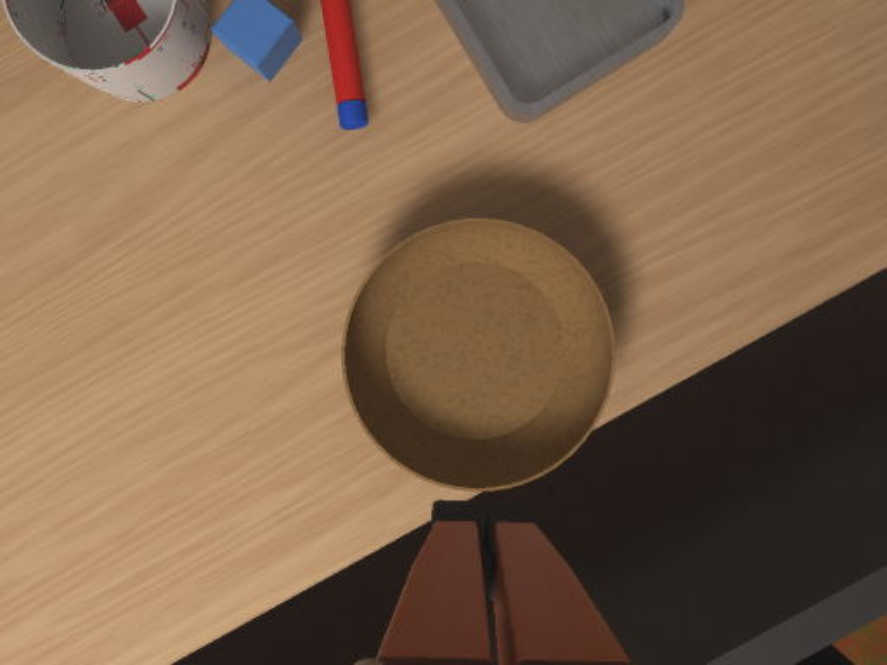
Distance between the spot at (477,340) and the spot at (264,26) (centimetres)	23
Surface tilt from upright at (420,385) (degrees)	90
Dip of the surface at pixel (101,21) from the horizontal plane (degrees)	0
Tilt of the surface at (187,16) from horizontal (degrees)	88
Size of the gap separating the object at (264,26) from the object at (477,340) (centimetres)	13
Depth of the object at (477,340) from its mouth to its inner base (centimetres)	4
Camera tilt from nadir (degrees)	3
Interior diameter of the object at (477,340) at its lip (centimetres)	16
